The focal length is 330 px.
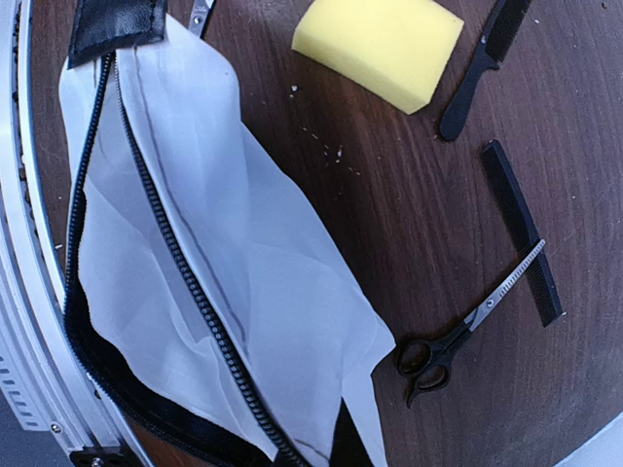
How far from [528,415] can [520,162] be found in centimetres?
24.9

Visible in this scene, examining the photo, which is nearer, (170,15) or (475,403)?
(170,15)

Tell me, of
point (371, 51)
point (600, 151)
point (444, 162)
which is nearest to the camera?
point (371, 51)

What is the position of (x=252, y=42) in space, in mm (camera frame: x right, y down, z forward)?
(-40, -119, 182)

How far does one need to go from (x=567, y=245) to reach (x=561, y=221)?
0.024m

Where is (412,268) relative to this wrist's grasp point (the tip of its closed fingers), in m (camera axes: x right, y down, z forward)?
(0.062, -0.030, 0.120)

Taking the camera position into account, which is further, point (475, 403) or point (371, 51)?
point (475, 403)

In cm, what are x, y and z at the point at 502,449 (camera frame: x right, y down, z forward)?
(19.3, 22.7, 25.2)

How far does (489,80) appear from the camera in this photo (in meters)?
0.205

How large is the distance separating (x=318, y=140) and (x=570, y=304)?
0.886ft

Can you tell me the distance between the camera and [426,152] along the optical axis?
20.4 cm

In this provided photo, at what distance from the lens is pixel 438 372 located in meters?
0.223

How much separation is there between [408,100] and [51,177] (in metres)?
0.238

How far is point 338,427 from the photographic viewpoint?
7.1cm

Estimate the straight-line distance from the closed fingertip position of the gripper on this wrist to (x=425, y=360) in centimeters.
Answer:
15.2

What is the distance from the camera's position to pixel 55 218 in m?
0.176

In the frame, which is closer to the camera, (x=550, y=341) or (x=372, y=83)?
(x=372, y=83)

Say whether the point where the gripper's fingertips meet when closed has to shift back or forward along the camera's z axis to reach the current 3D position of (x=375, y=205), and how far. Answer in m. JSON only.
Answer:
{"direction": "forward", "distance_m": 0.112}

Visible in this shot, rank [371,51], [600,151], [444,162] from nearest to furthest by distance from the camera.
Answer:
[371,51], [444,162], [600,151]

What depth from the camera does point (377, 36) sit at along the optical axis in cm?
16.0

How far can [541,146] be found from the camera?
0.217 metres

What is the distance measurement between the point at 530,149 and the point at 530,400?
0.236 metres

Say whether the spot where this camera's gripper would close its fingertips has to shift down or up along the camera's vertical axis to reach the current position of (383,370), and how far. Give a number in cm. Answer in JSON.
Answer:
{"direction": "down", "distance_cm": 4.4}

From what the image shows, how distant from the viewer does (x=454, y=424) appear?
0.235 metres

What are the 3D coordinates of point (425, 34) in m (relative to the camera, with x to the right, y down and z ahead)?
(0.064, -0.116, 0.163)

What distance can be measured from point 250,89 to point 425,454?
1.050 feet

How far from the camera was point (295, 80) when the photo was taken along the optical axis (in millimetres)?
188
